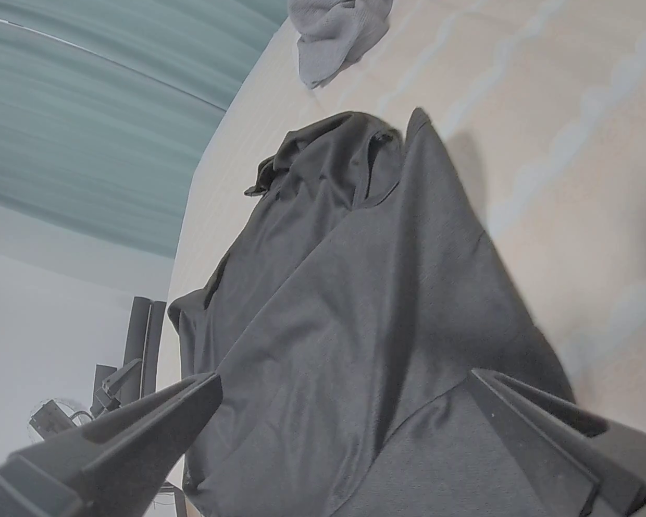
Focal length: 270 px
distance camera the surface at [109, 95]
roughly 1.205 m
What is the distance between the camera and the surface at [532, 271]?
roughly 0.104 m
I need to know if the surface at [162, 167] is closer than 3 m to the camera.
yes
